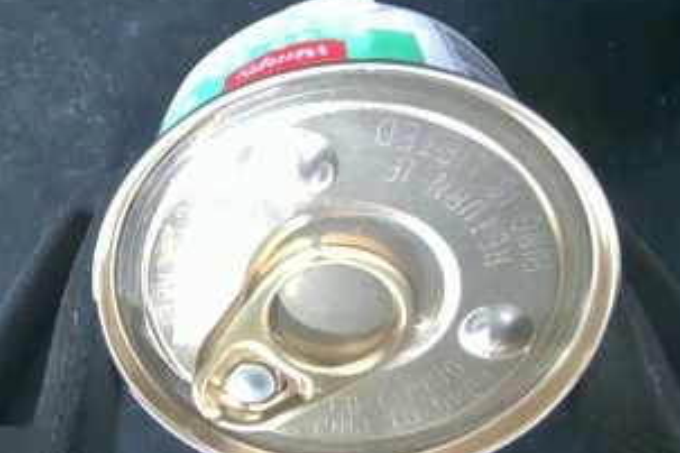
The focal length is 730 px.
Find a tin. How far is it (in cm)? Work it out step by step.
Pixel: (357, 250)
Endpoints: (178, 434), (513, 99)
Apparent span = √((513 − 178)² + (434 − 99)²) = 474 px
Real span ≈ 6.3 cm
Depth = focal length × real span ÷ apparent span = 730 × 6.3 ÷ 474 = 9.7 cm
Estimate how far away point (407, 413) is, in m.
0.10
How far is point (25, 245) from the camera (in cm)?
12.4
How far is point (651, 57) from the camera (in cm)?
10.4
